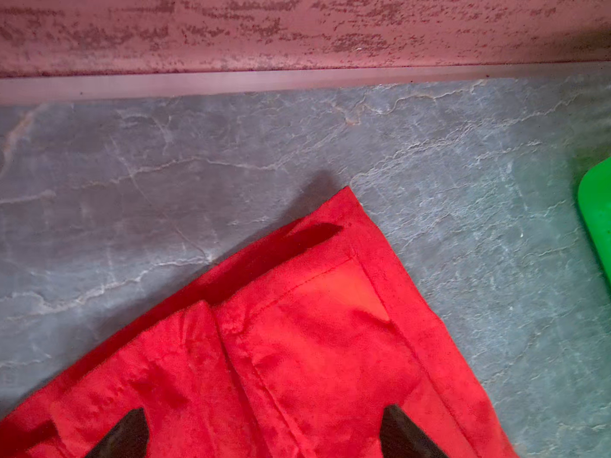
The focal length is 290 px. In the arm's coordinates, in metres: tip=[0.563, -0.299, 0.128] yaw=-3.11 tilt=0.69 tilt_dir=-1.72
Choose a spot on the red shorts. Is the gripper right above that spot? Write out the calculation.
Red shorts: at (264, 367)
Going straight down, the gripper lands at: (239, 378)
Offset right in the image ≈ 0.015 m
Offset up in the image ≈ 0.006 m
Image right, in the arm's axes = (cos(yaw), sin(yaw)) = (cos(-3.11), sin(-3.11)) = (-1.000, -0.032)
Image up, in the arm's axes = (-sin(yaw), cos(yaw)) = (0.032, -1.000)
Move = offset right * image right + offset up * image up = 0.015 * (-1.000, -0.032) + 0.006 * (0.032, -1.000) = (-0.015, -0.006) m
Goal = tip + move = (0.563, -0.299) + (-0.015, -0.006) = (0.548, -0.305) m
Distance to move = sqrt((-0.015)^2 + (-0.006)^2) = 0.016 m
Lined up (within 0.02 m)? 0.016 < 0.02, so yes
